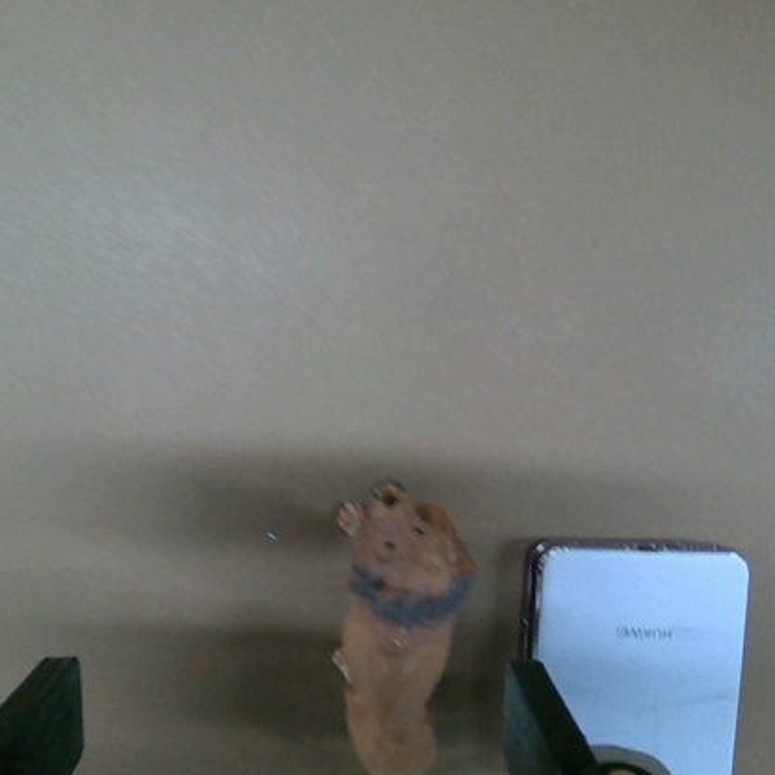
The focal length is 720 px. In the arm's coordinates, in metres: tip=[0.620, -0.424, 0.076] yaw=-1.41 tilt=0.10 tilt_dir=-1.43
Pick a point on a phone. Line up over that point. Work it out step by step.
Phone: at (634, 623)
Going straight down, the gripper lands at: (287, 562)
Error right in the image ≈ 0.117 m
Error up in the image ≈ -0.022 m
Image right, in the arm's axes = (cos(yaw), sin(yaw)) = (cos(-1.41), sin(-1.41)) = (0.160, -0.987)
Image up, in the arm's axes = (-sin(yaw), cos(yaw)) = (0.987, 0.160)
Move = error right × image right + error up × image up = 0.117 × (0.160, -0.987) + (-0.022) × (0.987, 0.160) = (-0.003, -0.119) m
New position = tip + move = (0.620, -0.424) + (-0.003, -0.119) = (0.617, -0.543) m
Distance to move = √((-0.003)² + (-0.119)²) = 0.119 m
Lined up already (within 0.02 m)? 0.119 ≥ 0.02, so no
